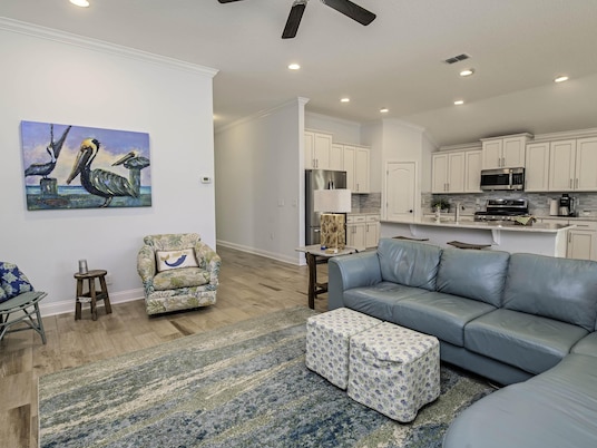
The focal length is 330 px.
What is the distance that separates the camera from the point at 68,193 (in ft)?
11.8

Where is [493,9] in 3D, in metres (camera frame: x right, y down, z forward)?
(1.79, -1.96, 2.94)

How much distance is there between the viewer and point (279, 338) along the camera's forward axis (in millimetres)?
2955

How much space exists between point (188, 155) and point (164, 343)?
2503 mm

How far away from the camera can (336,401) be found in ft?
6.69

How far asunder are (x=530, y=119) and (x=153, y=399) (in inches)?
283

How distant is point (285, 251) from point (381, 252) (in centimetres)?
321

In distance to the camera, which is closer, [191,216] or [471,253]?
[471,253]

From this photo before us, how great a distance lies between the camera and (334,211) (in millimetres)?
3743

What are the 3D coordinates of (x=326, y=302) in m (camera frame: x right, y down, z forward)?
(0.34, 0.94, 3.94)

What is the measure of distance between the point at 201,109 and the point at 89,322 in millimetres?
2900

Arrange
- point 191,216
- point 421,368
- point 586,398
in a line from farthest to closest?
point 191,216 > point 421,368 > point 586,398

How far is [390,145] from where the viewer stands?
7.29 m

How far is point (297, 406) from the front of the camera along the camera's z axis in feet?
6.59

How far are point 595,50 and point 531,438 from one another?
15.3ft

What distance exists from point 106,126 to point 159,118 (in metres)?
0.62

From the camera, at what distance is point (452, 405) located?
6.52 feet

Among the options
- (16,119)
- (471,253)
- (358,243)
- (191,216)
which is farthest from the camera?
(358,243)

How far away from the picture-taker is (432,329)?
2361 mm

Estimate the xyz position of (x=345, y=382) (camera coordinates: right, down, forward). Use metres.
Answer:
(0.31, 1.02, 2.12)

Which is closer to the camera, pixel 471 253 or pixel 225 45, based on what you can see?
pixel 471 253

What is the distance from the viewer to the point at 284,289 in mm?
4536

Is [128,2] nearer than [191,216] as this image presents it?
Yes
